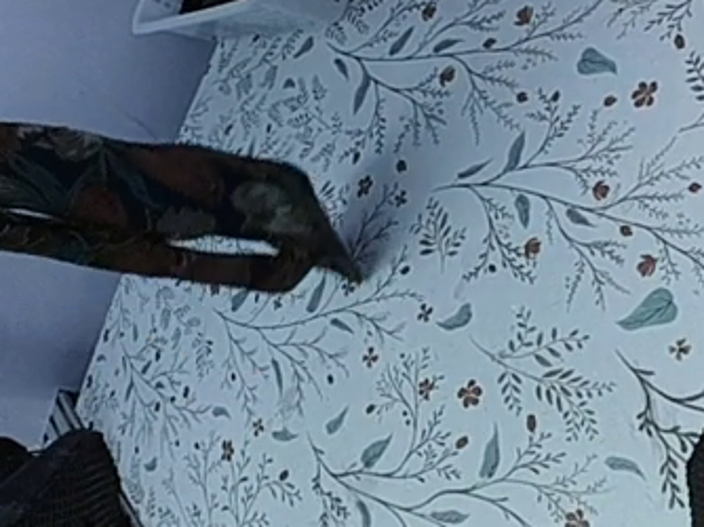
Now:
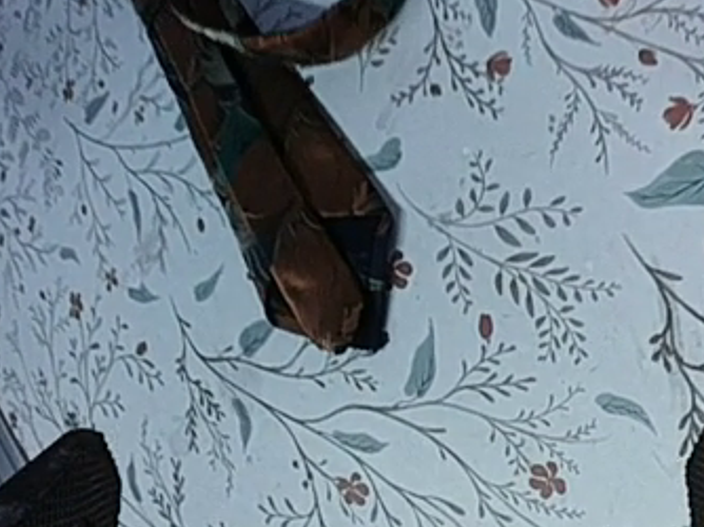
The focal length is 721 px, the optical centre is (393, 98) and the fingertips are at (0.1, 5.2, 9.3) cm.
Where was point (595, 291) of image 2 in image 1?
[600, 390]
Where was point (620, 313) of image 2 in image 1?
[617, 401]
